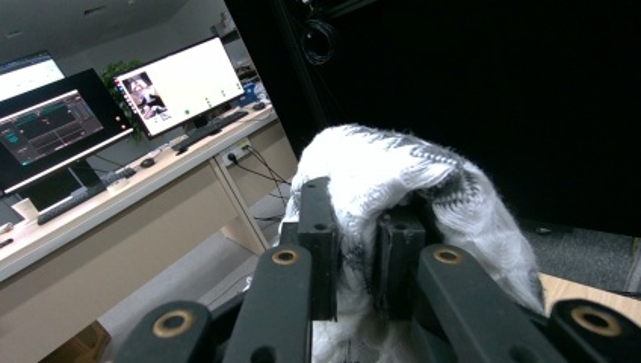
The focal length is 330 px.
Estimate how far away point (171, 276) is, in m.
2.16
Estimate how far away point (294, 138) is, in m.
1.54
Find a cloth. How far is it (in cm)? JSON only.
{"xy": [381, 164], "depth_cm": 8.6}
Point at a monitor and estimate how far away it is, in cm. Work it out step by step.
Position in the image: (180, 85)
Opposite edges: (131, 109), (232, 64)
Size in pixels = √((232 − 131)² + (109 − 64)²) = 111 px
Real size ≈ 59.6 cm
Depth = focal length × real size ÷ size in pixels = 330 × 59.6 ÷ 111 = 177.2 cm
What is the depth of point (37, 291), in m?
1.24
